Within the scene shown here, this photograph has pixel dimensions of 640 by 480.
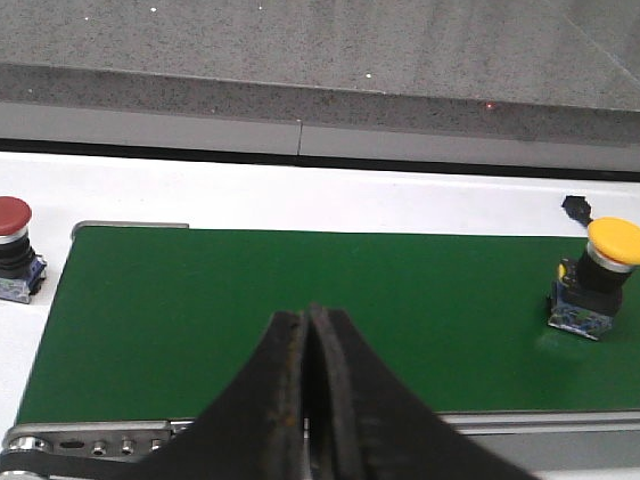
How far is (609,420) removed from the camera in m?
0.342

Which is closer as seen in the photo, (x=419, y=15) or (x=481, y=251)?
(x=481, y=251)

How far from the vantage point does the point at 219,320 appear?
34.7 cm

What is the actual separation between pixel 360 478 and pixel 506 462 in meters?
0.017

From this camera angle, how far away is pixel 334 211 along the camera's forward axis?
1.809ft

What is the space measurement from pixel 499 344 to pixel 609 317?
71 mm

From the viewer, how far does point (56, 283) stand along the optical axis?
442mm

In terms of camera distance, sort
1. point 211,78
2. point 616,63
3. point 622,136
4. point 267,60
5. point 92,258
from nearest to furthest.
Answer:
point 92,258
point 211,78
point 267,60
point 622,136
point 616,63

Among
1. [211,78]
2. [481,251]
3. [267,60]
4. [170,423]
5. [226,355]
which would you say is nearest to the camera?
[170,423]

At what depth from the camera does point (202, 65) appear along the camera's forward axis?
0.535 meters

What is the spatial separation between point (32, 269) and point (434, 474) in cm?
42.0

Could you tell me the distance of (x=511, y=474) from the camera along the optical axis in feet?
0.205

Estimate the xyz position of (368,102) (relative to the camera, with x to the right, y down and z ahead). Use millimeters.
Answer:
(48, -136, 548)

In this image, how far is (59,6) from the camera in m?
0.590

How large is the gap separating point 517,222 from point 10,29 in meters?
0.540

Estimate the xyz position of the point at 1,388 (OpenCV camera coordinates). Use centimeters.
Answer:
(-21.0, 9.8, 37.1)

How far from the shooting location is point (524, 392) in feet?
1.115

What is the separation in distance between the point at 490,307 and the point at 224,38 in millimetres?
395

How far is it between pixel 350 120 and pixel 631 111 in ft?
0.948

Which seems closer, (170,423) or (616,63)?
(170,423)

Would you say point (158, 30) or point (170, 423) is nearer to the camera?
point (170, 423)

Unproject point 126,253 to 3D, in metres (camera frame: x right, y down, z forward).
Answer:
(-0.131, 0.009, 0.378)

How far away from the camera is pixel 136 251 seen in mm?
380
